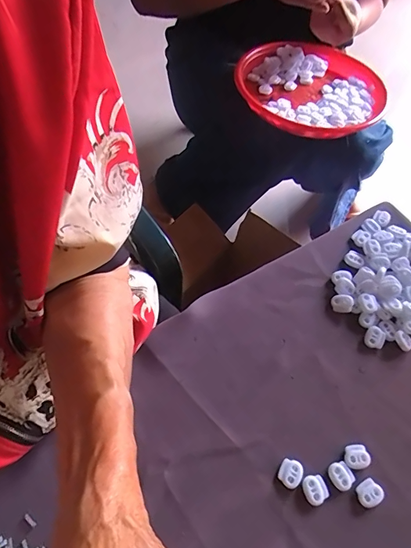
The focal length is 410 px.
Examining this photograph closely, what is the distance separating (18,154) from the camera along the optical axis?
20.4cm

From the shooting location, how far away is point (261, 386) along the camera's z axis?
0.39m

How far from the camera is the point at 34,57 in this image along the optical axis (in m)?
0.18

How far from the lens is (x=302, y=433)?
375 millimetres

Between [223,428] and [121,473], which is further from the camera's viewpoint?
[223,428]

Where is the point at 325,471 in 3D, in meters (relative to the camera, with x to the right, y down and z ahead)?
(0.106, 0.173, 0.359)

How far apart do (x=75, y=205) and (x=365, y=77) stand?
2.120 feet

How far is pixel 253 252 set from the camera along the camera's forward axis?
2.609 feet

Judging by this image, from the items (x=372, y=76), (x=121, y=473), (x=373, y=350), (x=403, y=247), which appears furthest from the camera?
(x=372, y=76)

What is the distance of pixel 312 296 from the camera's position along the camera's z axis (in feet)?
1.47

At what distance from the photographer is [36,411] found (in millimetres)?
328

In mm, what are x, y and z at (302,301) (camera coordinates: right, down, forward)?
(105, 30, 443)

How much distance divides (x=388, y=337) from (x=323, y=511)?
0.18 metres

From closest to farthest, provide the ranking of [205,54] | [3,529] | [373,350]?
[3,529]
[373,350]
[205,54]

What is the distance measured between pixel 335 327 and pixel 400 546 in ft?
0.64

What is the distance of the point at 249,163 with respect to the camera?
0.82 metres

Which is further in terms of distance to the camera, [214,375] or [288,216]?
[288,216]

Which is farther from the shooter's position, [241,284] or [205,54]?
[205,54]

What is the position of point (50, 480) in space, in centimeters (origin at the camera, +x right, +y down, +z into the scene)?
(-12.9, 17.3, 34.3)

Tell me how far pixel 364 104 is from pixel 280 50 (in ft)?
0.62

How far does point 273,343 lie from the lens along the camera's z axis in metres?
0.42

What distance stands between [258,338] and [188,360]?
0.07m

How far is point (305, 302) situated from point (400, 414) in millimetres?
139
